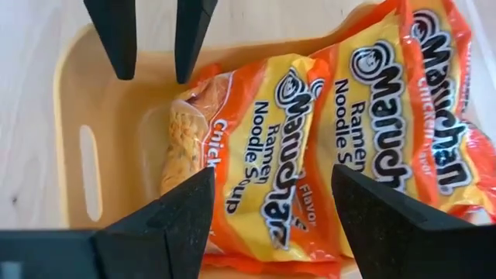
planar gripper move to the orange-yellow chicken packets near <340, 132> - 1.4 in right, then 0.6 in up
